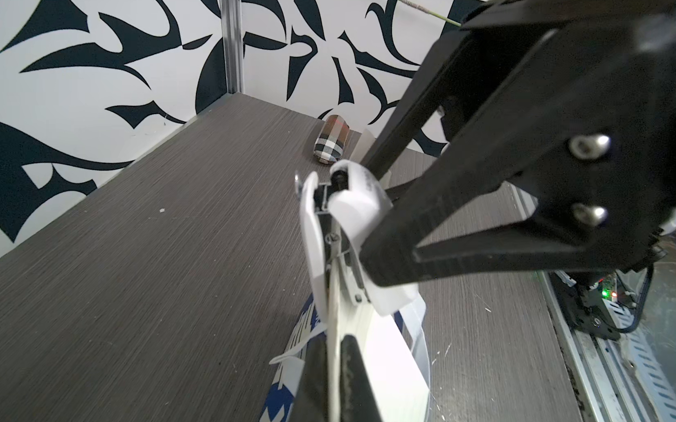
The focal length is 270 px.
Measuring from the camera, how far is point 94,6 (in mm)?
346

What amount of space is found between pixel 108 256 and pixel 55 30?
0.27 meters

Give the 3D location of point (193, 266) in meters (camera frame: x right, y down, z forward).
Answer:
(-0.192, 0.068, 0.358)

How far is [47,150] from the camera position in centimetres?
34.3

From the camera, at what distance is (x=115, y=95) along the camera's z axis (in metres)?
0.41

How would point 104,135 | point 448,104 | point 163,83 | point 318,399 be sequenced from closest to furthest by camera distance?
point 318,399 < point 448,104 < point 104,135 < point 163,83

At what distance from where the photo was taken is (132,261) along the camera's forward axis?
0.35 m

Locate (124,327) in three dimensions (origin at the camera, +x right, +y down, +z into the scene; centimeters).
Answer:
(-23.4, 11.9, 29.5)

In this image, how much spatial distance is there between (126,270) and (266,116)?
43.3 cm

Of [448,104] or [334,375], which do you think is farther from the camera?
[448,104]

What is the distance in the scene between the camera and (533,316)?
42.1cm

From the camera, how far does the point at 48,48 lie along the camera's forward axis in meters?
0.31

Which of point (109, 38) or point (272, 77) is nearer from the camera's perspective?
point (109, 38)

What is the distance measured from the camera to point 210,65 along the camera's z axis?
608 millimetres

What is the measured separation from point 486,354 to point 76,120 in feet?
2.07

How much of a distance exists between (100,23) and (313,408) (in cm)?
52.9

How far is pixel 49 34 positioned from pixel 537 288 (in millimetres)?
757

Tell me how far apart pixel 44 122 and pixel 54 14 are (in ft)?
0.40

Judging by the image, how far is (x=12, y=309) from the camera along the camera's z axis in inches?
11.16

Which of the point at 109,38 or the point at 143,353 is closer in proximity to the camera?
the point at 143,353

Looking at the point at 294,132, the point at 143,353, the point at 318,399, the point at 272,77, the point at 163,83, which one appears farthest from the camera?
the point at 272,77

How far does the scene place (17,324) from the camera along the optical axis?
276 mm

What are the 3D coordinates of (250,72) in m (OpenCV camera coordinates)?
(-0.229, -0.339, 0.689)
